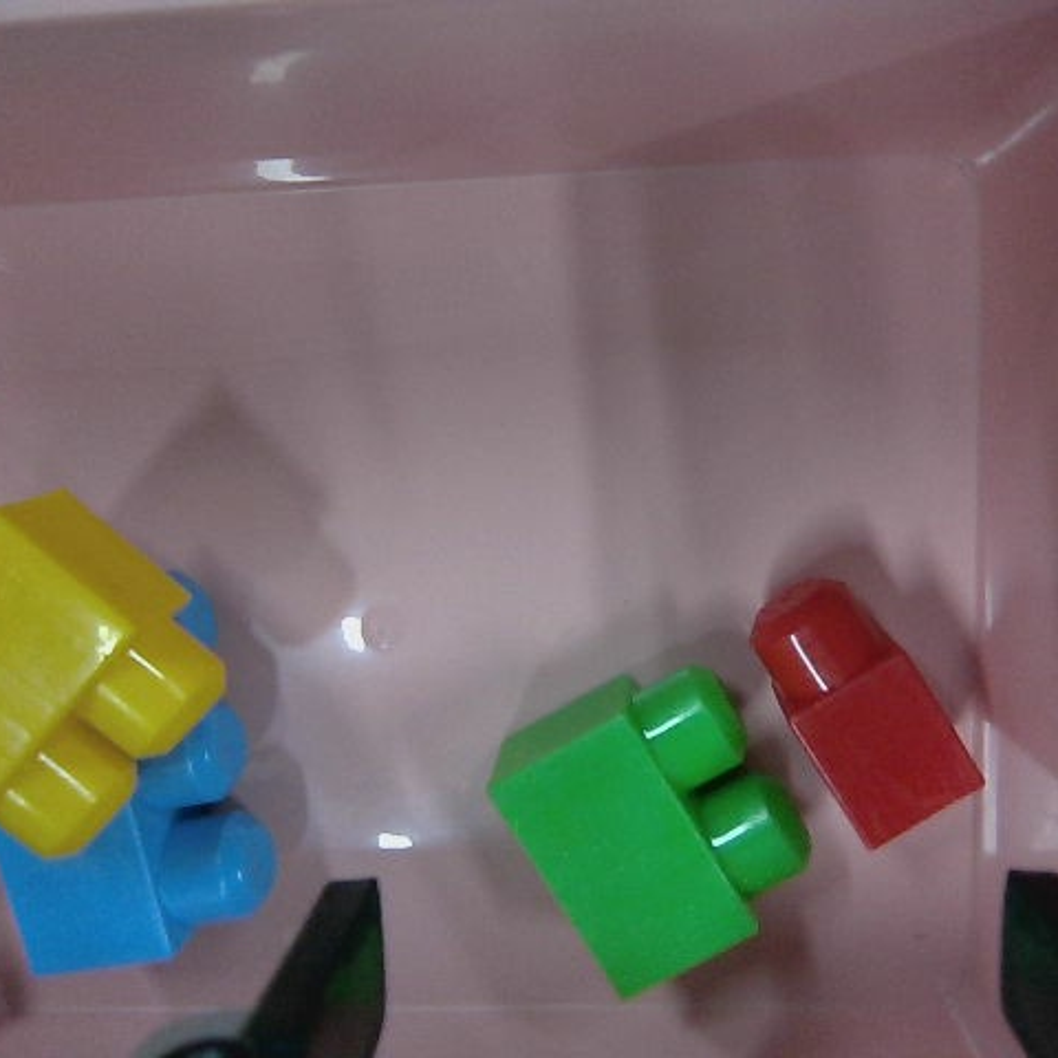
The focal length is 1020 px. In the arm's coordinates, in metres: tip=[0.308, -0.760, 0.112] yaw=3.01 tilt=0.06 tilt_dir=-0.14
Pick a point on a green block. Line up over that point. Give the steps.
Green block: at (653, 838)
Going straight down, the gripper lands at: (685, 755)
Gap right in the image ≈ -0.008 m
Gap up in the image ≈ -0.019 m
Image right, in the arm's axes = (cos(yaw), sin(yaw)) = (cos(3.01), sin(3.01)) = (-0.991, 0.131)
Image up, in the arm's axes = (-sin(yaw), cos(yaw)) = (-0.131, -0.991)
Move = gap right × image right + gap up × image up = -0.008 × (-0.991, 0.131) + (-0.019) × (-0.131, -0.991) = (0.010, 0.018) m
Goal = tip + move = (0.308, -0.760) + (0.010, 0.018) = (0.318, -0.742) m
Distance to move = √(0.010² + 0.018²) = 0.021 m
Lined up to begin with (within 0.02 m)? 0.021 ≥ 0.02, so no
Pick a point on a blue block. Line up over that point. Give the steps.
Blue block: at (177, 865)
Going straight down, the gripper lands at: (685, 755)
Gap right in the image ≈ -0.121 m
Gap up in the image ≈ -0.027 m
Image right, in the arm's axes = (cos(yaw), sin(yaw)) = (cos(3.01), sin(3.01)) = (-0.991, 0.131)
Image up, in the arm's axes = (-sin(yaw), cos(yaw)) = (-0.131, -0.991)
Move = gap right × image right + gap up × image up = -0.121 × (-0.991, 0.131) + (-0.027) × (-0.131, -0.991) = (0.123, 0.011) m
Goal = tip + move = (0.308, -0.760) + (0.123, 0.011) = (0.431, -0.749) m
Distance to move = √(0.123² + 0.011²) = 0.123 m
Lined up to begin with (within 0.02 m)? 0.123 ≥ 0.02, so no
